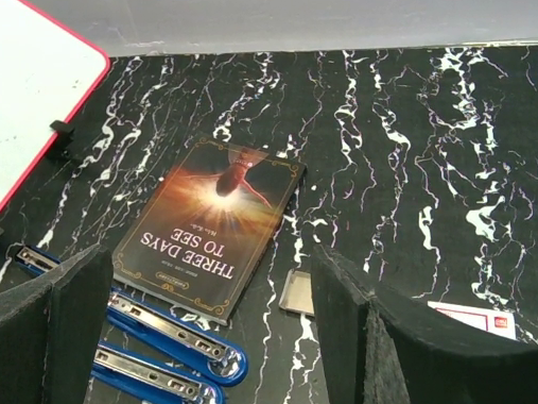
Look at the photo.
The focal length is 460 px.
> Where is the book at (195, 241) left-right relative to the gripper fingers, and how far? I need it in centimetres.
To line the gripper up with the book at (195, 241), it needs to move 2.9 cm left.
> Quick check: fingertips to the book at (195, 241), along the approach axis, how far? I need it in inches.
The forward distance from the fingertips along the approach axis to the book at (195, 241) is 8.0 in.
